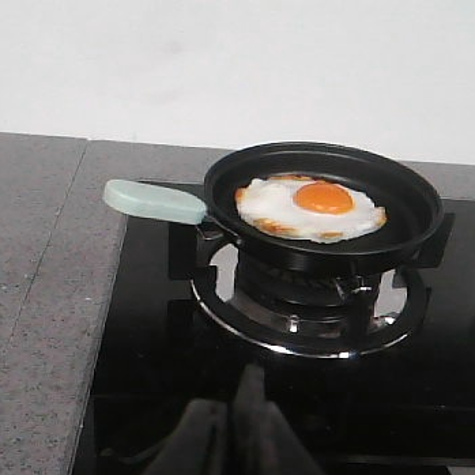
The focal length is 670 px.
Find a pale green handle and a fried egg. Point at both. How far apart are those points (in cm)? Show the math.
Pale green handle: at (134, 198), depth ≈ 37.2 cm
Fried egg: at (285, 204), depth ≈ 47.2 cm
Gap in the image plane ≈ 9.2 cm
Depth gap = 47.2 − 37.2 = 10.0 cm
Total distance = √(gap in the image plane² + depth gap²) = √(9.2² + 10.0²) = 13.6 cm
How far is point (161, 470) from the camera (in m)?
0.095
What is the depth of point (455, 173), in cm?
73.1
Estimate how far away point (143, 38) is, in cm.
66.3
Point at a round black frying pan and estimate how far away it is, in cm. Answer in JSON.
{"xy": [394, 187], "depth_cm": 49.8}
